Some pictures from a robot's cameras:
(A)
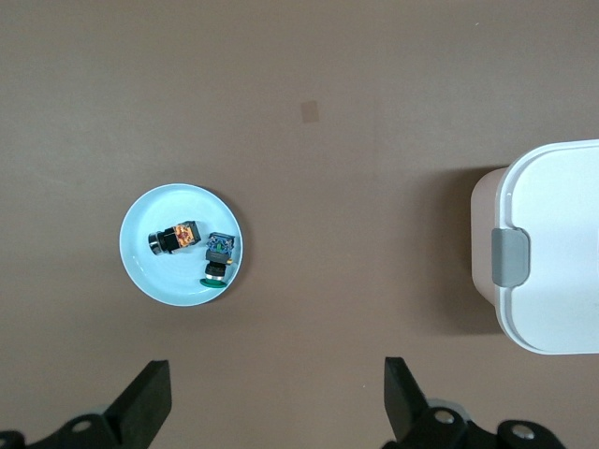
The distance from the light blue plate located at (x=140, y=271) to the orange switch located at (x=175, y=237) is 9.1 centimeters.
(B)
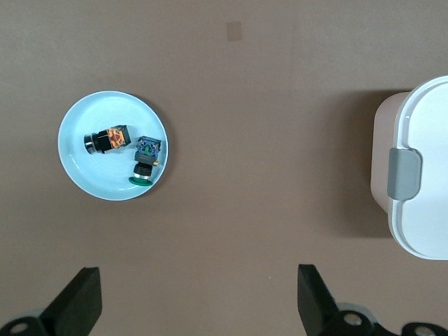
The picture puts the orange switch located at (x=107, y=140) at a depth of 53.9 centimeters.
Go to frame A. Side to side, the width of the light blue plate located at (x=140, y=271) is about 18.5 centimeters.
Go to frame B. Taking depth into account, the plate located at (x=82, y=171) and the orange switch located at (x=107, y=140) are 8.7 centimeters apart.
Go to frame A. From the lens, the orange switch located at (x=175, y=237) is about 52.4 centimeters away.
